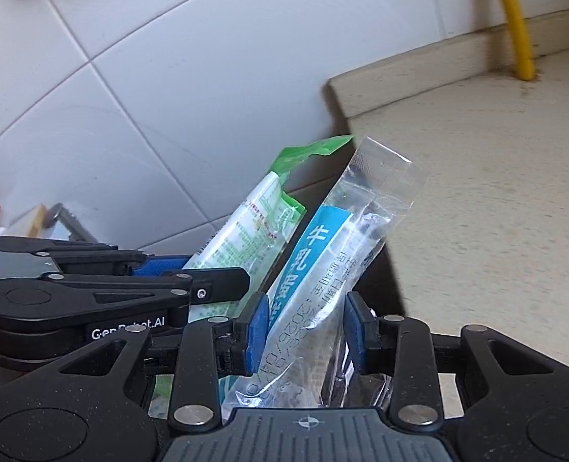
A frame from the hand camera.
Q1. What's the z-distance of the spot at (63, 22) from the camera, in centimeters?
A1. 28.8 cm.

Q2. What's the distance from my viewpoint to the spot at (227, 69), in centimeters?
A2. 34.2 cm.

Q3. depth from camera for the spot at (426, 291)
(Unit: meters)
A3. 0.218 m.

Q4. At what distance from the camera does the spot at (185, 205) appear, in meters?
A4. 0.461 m.

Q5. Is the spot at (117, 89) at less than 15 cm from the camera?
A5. No.

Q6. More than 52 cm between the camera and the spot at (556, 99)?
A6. No.

